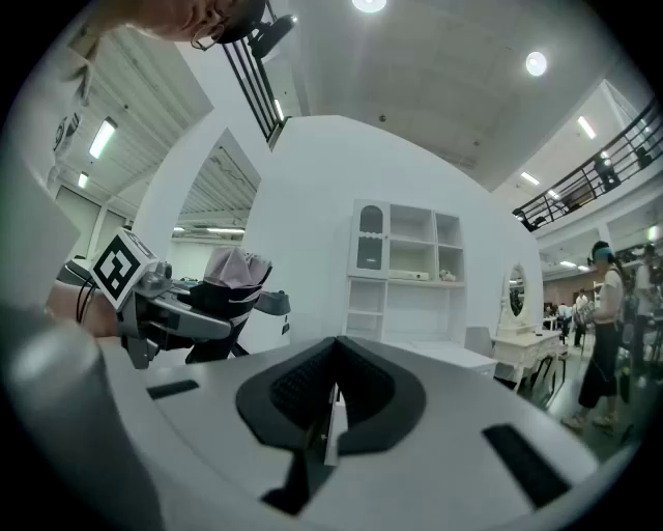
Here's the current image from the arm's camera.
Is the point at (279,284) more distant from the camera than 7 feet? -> No
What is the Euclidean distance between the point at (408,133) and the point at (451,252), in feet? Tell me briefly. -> Just about 11.8 feet.
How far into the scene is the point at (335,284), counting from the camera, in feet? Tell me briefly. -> Somewhere near 4.2 feet.
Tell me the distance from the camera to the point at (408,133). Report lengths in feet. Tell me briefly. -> Roughly 9.5 feet.
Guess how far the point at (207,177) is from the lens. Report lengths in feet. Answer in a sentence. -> That's 5.7 feet.
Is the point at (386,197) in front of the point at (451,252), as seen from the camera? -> No
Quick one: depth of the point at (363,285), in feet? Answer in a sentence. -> It's 4.2 feet away.
